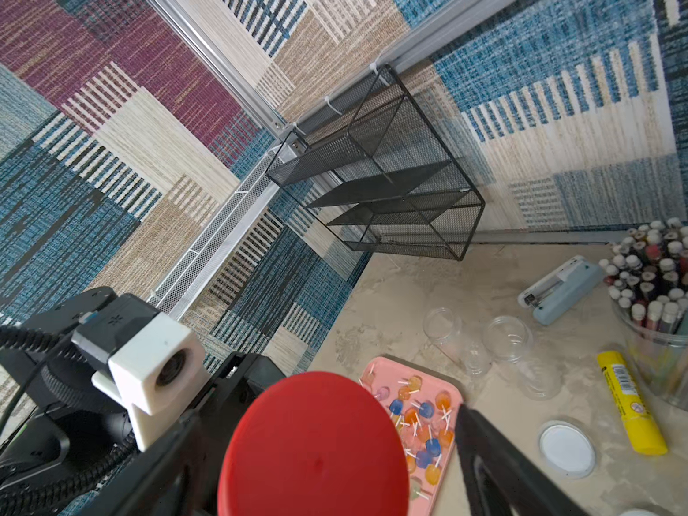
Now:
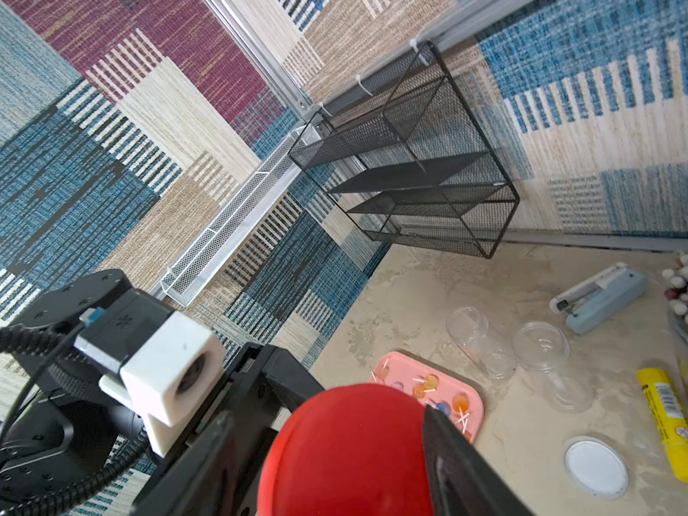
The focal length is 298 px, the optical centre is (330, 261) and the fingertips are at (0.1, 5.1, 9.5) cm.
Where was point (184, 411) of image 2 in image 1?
[164, 404]
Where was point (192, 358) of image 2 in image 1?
[172, 352]
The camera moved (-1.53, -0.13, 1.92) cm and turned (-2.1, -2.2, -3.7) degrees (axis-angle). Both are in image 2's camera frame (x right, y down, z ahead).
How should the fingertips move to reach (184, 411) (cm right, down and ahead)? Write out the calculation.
Match in image 1: (164, 404)
Lens distortion: small, but non-square pixels can throw off triangulation
Depth ≈ 13.0 cm
Right of the camera ≈ -6.4 cm
Down from the camera ≈ 6.1 cm
Offset = (right, down, depth) - fingertips = (-6.4, 6.1, 13.0) - (0.1, 5.1, 9.5) = (-6.5, 1.0, 3.5) cm
Between the fingers? no
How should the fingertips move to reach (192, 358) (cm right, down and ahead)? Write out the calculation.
Match in image 1: (172, 352)
Lens distortion: small, but non-square pixels can throw off triangulation
Depth ≈ 12.3 cm
Right of the camera ≈ -5.7 cm
Down from the camera ≈ 3.7 cm
Offset = (right, down, depth) - fingertips = (-5.7, 3.7, 12.3) - (0.1, 5.1, 9.5) = (-5.8, -1.4, 2.8) cm
Between the fingers? no
